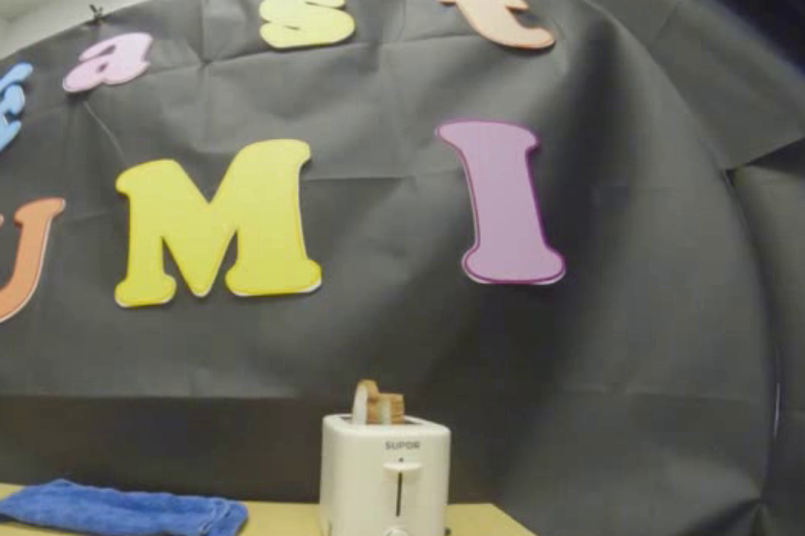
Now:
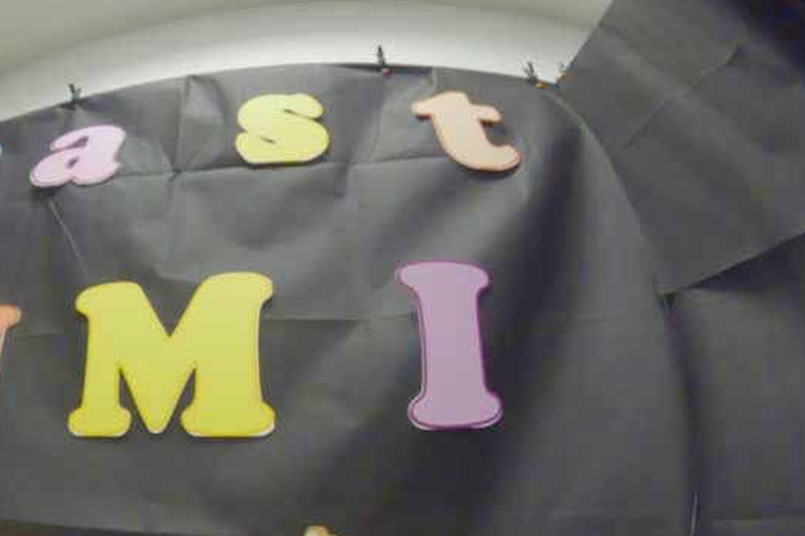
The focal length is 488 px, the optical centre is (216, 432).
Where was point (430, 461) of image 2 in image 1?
[489, 322]
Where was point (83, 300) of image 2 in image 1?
[122, 181]
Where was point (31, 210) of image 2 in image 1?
[68, 114]
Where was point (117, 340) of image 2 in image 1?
[157, 212]
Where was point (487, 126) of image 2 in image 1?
[515, 12]
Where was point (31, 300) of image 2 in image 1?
[74, 190]
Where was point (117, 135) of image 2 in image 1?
[143, 40]
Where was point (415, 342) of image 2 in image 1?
[464, 196]
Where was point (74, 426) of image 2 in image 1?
[121, 297]
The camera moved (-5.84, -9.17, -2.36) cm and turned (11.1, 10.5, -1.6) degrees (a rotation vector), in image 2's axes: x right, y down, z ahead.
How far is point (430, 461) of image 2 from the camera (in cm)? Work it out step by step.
Same point in image 1: (489, 322)
Lens distortion: too large to triangulate
Depth by eye ≈ 68.2 cm
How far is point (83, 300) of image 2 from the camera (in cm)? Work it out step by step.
Same point in image 1: (122, 181)
Lens distortion: too large to triangulate
Depth by eye ≈ 81.9 cm
